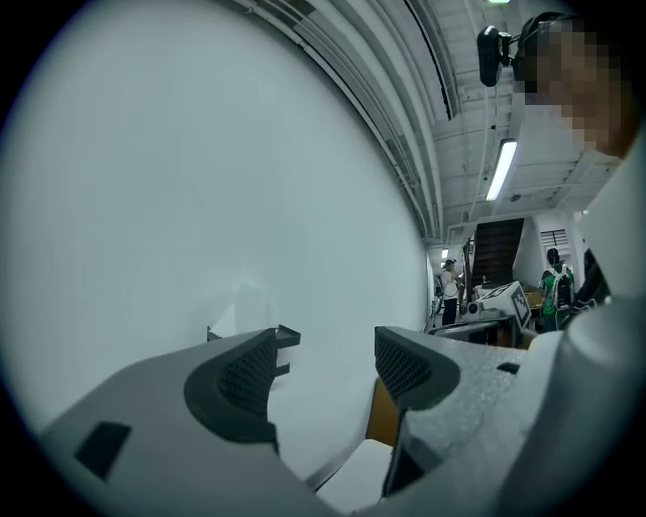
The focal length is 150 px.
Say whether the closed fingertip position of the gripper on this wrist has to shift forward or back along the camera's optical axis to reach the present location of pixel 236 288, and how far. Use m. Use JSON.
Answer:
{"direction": "forward", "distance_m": 0.182}

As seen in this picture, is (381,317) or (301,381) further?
(381,317)

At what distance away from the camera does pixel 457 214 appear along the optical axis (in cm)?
254.3

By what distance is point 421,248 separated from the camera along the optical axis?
3137 mm

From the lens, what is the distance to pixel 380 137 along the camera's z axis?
1065 millimetres

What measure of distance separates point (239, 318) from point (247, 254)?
138 millimetres

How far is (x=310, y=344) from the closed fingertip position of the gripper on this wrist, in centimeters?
38.7

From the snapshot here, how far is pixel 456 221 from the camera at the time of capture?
9.216 ft

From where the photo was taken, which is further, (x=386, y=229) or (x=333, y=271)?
(x=386, y=229)

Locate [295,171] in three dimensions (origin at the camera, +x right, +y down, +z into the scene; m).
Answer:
(-0.095, -0.277, 0.449)

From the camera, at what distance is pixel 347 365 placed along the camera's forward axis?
0.565 metres

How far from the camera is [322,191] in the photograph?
54.7 cm

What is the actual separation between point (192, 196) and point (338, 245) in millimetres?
484

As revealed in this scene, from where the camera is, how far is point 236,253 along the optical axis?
300mm

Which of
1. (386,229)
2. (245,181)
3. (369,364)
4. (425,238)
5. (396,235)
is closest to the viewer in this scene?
(245,181)

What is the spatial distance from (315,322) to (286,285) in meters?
0.163

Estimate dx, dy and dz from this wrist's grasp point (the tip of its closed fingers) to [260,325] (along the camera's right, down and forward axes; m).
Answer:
(-0.124, 0.072, 0.141)

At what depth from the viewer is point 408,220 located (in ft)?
6.534

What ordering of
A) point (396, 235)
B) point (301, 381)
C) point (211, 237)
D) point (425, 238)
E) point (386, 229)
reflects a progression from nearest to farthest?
point (211, 237) < point (301, 381) < point (386, 229) < point (396, 235) < point (425, 238)

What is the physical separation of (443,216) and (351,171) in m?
3.136

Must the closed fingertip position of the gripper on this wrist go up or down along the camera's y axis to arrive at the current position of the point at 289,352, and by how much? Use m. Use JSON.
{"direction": "down", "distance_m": 0.208}

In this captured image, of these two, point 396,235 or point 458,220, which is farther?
point 458,220

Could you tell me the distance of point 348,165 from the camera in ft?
2.436

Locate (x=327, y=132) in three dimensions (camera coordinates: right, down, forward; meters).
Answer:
(0.013, -0.607, 0.623)

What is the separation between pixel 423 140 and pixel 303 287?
1.692 m

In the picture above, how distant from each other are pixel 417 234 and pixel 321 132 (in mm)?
2828

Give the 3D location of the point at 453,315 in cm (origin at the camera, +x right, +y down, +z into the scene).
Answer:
(299.7, 137.1, 278.6)
